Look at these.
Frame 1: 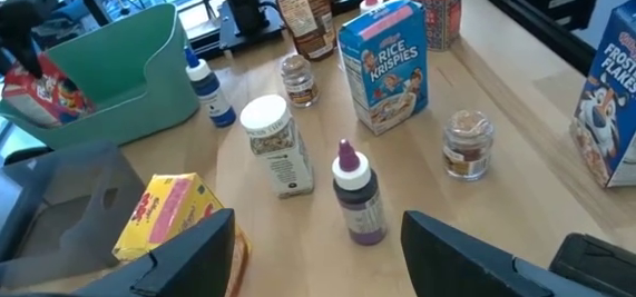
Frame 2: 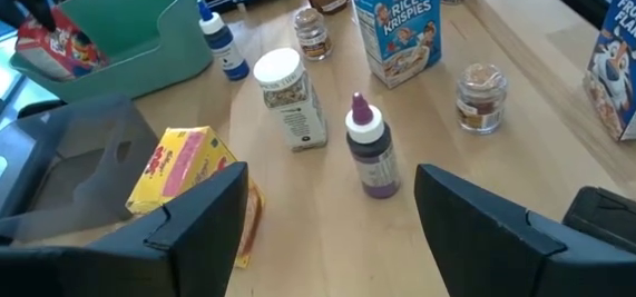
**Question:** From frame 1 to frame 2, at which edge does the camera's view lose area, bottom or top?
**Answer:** top

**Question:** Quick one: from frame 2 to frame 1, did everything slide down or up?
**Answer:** down

